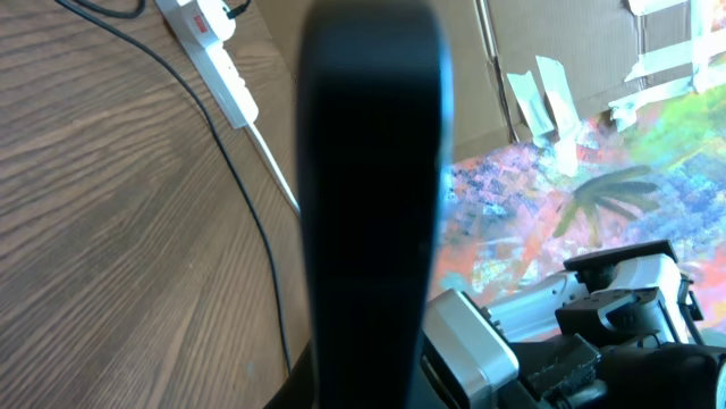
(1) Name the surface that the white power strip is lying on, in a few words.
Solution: A brown wood-grain surface
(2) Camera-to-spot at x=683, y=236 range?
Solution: 1050 mm
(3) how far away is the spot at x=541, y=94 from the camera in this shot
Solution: 867 mm
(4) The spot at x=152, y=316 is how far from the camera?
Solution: 270 mm
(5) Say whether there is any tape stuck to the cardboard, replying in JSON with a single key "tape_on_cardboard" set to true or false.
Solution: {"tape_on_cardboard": true}
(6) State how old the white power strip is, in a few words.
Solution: Can't tell from the photo
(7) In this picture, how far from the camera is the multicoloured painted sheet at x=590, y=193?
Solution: 995 mm
